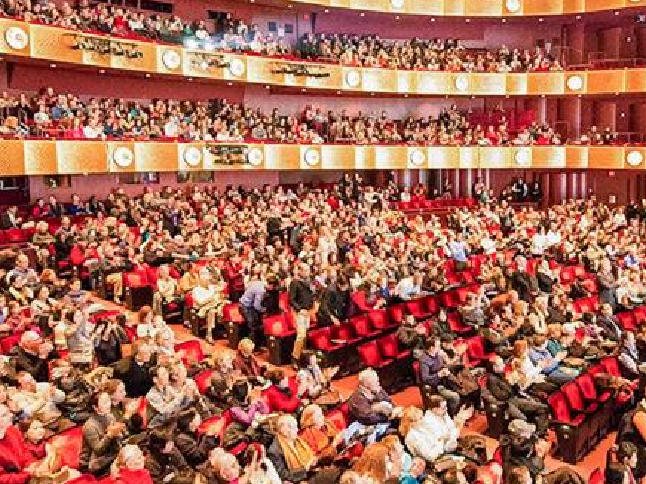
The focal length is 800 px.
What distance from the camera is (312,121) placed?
23122 mm

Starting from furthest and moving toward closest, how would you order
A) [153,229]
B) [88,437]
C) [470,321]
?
[153,229], [470,321], [88,437]

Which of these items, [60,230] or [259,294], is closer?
[259,294]

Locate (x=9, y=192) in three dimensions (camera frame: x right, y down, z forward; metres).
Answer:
(-6.61, -1.07, 18.49)

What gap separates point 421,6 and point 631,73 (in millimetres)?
6389

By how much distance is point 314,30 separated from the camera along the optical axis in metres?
24.5

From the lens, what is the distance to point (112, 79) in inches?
839

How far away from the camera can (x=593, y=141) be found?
22643mm

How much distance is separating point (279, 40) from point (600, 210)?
33.6 ft

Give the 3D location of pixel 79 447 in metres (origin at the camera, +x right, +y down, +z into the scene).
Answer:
(-1.66, 1.44, 5.90)

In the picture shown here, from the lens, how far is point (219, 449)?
502 centimetres

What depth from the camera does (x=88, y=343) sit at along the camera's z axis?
27.1ft

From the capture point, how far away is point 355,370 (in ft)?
32.0

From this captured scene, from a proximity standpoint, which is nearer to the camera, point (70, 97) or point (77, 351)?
point (77, 351)

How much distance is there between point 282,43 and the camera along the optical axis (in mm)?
23097

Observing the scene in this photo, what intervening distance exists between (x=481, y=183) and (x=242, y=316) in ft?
55.0

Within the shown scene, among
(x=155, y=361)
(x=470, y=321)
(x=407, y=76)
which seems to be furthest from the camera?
(x=407, y=76)

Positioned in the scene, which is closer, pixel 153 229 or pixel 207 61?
pixel 153 229

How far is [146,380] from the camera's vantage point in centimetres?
749

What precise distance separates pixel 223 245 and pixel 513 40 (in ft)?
49.2

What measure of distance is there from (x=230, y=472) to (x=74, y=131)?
13907mm

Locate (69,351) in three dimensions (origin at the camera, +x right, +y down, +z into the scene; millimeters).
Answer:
(-2345, 1038, 8010)

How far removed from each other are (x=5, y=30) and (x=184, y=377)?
39.1ft
